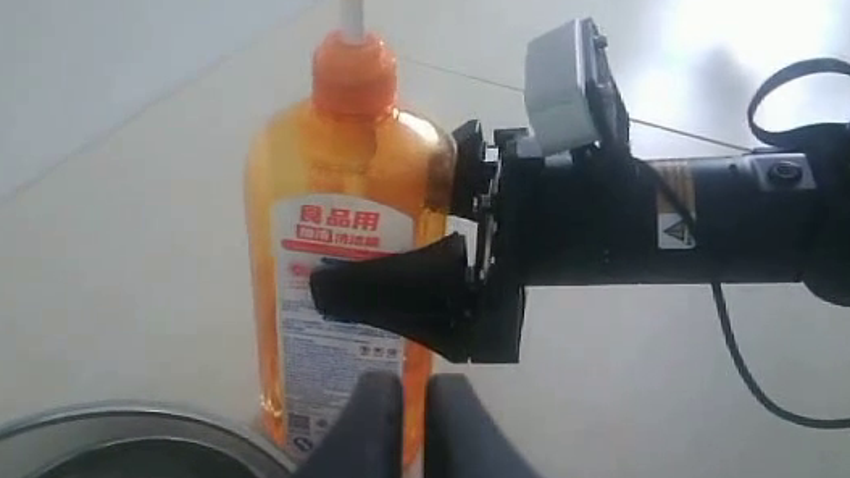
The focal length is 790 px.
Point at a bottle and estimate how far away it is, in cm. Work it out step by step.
Pixel: (349, 170)
Edge pixels: (246, 176), (448, 199)
Apparent size = √((448 - 246)² + (199 - 176)²) = 203 px
Physical size ≈ 8.1 cm
Depth = focal length · physical size / apparent size = 790 · 8.1 / 203 = 31.5 cm
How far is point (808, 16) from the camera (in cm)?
99.0
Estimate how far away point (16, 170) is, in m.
0.615
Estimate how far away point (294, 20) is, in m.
0.887
